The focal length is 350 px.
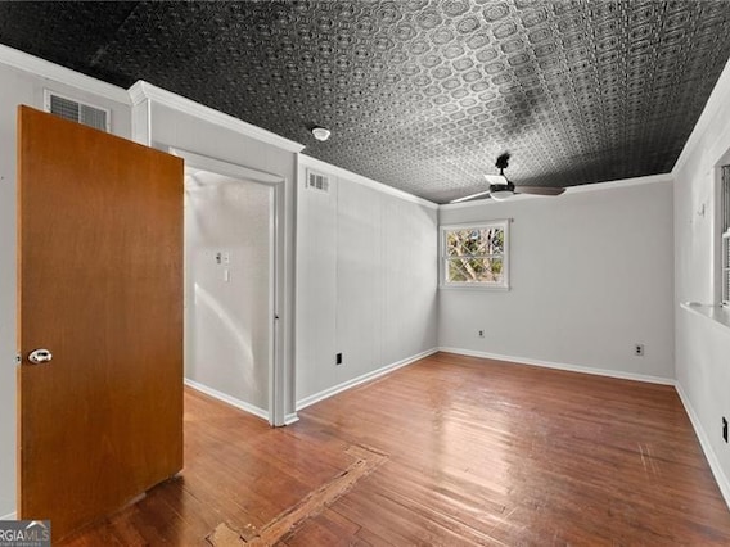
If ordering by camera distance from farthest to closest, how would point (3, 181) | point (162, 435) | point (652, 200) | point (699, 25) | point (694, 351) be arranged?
point (652, 200) > point (694, 351) > point (162, 435) > point (3, 181) > point (699, 25)

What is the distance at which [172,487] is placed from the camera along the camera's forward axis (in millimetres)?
2180

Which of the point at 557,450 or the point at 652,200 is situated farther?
the point at 652,200

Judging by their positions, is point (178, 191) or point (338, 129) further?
point (338, 129)

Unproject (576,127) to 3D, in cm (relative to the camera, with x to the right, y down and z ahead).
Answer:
(168, -115, 264)

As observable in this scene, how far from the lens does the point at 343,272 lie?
3.98m

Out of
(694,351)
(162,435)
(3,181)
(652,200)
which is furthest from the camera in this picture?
(652,200)

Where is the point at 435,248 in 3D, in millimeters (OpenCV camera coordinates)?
(1185, -419, 5708)

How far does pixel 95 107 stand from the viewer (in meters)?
2.11

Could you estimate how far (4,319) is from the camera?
184 centimetres

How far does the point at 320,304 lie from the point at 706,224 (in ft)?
11.0

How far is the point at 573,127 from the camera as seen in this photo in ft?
8.68

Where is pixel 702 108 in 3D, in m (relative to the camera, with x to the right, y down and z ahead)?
(2.33, -1.14, 2.26)

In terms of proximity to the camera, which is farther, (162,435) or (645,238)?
(645,238)

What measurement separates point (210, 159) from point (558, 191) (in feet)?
10.2

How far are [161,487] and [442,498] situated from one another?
5.62 ft

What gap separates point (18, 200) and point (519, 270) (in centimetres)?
503

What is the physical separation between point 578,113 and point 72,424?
3.60 meters

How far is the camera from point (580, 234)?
14.5ft

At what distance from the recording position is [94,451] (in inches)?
74.5

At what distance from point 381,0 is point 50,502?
9.00 feet

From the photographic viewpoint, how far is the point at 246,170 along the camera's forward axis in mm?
2726

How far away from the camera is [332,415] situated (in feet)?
10.6
